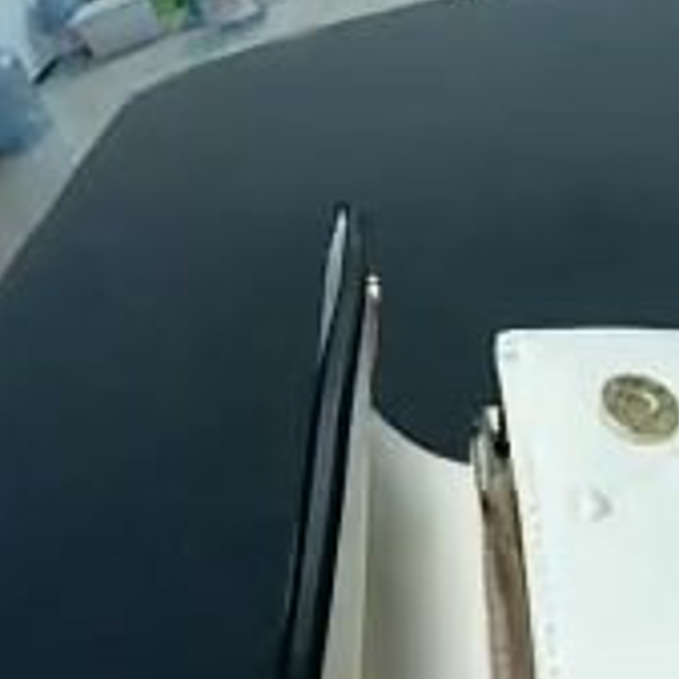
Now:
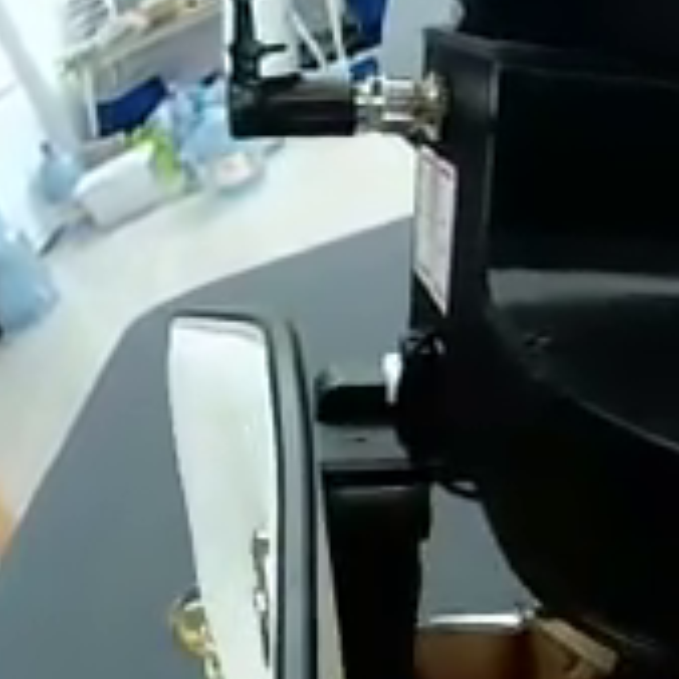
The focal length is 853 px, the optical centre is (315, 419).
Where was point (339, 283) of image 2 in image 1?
[369, 52]
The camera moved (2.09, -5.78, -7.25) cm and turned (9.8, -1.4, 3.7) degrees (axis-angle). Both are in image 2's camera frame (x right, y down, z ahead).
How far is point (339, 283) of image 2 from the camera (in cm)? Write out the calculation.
Same point in image 1: (369, 52)
Lens distortion: too large to triangulate
Depth ≈ 70.2 cm
